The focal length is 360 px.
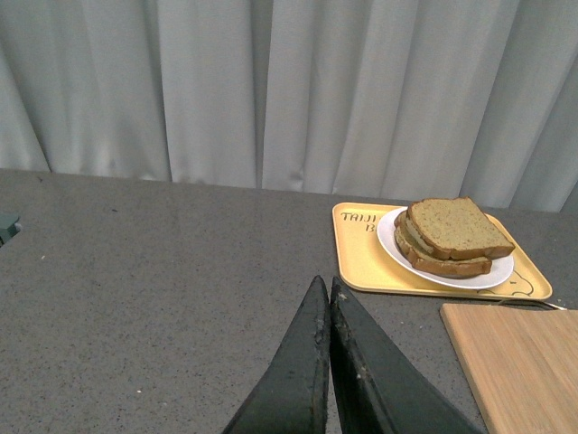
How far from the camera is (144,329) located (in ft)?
1.391

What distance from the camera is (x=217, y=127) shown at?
670 mm

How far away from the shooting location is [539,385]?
38.0 cm

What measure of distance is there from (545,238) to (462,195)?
16.6 cm

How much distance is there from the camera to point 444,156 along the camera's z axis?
0.677 meters

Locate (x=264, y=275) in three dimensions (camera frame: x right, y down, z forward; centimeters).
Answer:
(-3.5, 7.6, 51.9)

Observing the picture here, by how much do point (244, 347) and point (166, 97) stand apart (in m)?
0.466

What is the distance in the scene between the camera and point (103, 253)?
21.16 inches

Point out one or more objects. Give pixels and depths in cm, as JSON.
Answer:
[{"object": "bear drawing", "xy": [521, 286], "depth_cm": 53.0}, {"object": "round white plate", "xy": [393, 247], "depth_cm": 55.3}, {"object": "bamboo cutting board", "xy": [519, 363], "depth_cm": 40.2}]

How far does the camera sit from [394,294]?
50.4cm

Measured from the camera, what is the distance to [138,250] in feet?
1.806

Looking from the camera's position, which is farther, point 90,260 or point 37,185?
point 37,185

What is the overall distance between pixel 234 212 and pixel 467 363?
0.432 meters

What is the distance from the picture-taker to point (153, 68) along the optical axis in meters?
0.630

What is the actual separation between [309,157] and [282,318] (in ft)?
1.150

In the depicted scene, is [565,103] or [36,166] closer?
[565,103]

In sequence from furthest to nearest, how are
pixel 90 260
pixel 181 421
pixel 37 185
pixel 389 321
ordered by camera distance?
pixel 37 185 > pixel 90 260 > pixel 389 321 > pixel 181 421

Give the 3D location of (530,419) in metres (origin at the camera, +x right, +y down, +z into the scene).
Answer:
(0.235, 0.192, 0.347)
